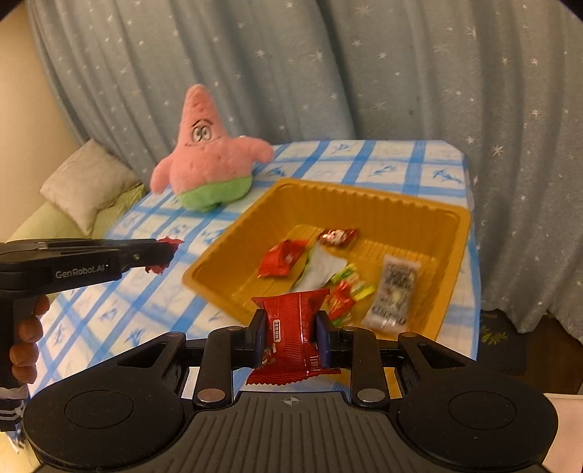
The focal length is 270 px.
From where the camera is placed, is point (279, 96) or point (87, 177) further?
point (87, 177)

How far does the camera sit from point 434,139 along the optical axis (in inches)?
21.77

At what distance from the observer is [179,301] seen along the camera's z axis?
380 millimetres

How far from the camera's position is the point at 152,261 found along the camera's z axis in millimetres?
191

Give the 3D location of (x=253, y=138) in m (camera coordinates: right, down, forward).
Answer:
(-0.074, -0.222, 0.501)

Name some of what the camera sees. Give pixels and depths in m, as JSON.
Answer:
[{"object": "pink plush starfish", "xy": [211, 160], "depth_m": 0.454}, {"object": "yellow tray", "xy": [364, 195], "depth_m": 0.320}, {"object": "larger red snack packet", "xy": [292, 335], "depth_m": 0.127}, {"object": "cushion", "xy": [87, 182], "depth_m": 1.055}]

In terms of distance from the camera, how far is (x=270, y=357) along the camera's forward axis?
12.4 cm

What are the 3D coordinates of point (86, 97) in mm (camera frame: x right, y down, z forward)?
(-1054, -797, 942)

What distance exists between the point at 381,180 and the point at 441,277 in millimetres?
279

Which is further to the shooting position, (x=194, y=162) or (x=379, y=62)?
(x=379, y=62)

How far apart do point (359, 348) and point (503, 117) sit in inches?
27.71

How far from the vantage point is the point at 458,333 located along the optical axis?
228 millimetres

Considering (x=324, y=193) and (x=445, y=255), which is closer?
(x=445, y=255)

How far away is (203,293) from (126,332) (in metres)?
0.20

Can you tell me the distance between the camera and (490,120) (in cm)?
45.8

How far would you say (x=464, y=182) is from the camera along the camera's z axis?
1.272ft

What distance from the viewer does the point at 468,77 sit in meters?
0.40

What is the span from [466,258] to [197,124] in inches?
19.60
